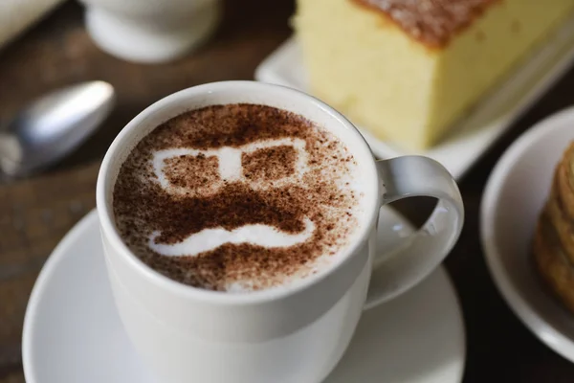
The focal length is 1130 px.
Operator: What's the camera's distance to the cup handle, in centimeters? Round it. Number only.
Robot: 36
Operator: More than 60 cm between the camera and the cup rim? (Y/N)
Robot: N
Operator: Which is closest to the camera between the spot at (259, 294) and the spot at (55, 158)?
Robot: spot at (259, 294)
